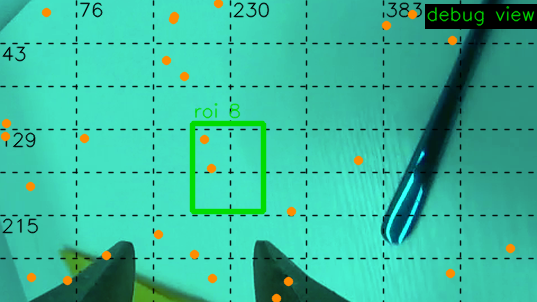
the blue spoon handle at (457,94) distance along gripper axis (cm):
3
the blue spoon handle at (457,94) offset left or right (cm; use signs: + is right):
9
